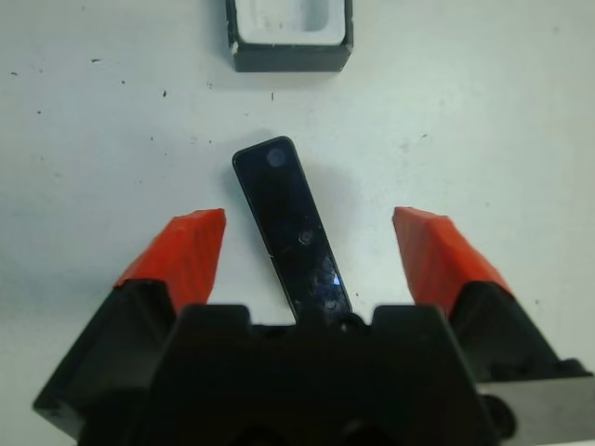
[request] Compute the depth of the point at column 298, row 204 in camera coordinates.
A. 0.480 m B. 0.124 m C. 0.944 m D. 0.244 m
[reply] B.
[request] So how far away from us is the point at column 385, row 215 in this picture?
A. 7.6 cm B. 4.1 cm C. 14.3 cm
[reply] C.
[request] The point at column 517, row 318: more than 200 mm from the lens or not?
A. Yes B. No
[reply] B.
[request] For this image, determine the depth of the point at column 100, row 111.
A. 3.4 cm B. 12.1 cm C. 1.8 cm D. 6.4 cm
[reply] B.
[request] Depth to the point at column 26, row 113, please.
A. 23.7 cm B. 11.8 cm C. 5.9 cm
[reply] B.
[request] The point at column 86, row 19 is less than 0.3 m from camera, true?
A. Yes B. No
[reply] A.
